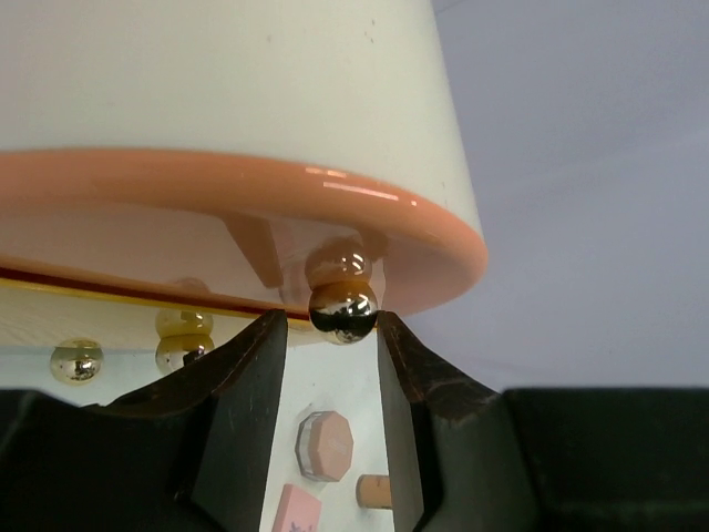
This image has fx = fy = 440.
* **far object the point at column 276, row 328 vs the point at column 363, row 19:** the point at column 276, row 328
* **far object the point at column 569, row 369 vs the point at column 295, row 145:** the point at column 569, row 369
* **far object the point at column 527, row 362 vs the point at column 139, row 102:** the point at column 527, row 362
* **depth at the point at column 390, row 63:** 105 millimeters
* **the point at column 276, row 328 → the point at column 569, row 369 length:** 586 millimeters
